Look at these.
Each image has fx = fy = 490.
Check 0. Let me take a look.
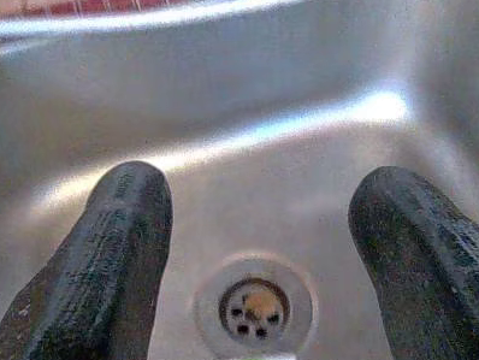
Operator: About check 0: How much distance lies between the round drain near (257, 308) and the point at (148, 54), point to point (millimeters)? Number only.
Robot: 193
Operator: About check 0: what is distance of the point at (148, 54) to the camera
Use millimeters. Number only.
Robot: 322
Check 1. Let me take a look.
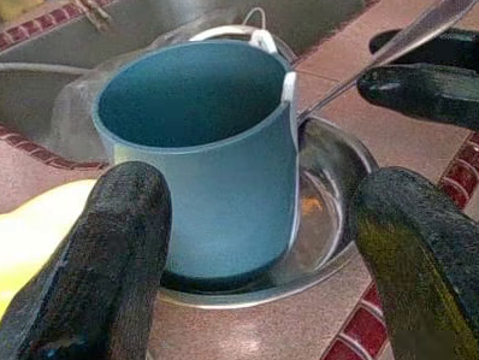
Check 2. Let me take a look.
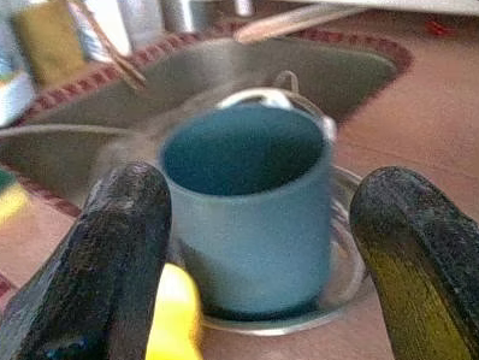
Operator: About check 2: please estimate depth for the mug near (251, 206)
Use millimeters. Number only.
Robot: 199
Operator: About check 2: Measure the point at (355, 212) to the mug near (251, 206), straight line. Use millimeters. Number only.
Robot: 93
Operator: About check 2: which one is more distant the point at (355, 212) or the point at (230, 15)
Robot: point at (230, 15)
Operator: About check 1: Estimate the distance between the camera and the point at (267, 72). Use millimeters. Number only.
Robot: 211
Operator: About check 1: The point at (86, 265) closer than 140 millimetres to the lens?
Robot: Yes
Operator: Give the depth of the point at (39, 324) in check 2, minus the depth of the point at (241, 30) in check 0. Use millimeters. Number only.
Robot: -262
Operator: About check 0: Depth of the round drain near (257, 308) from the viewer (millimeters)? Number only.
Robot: 352
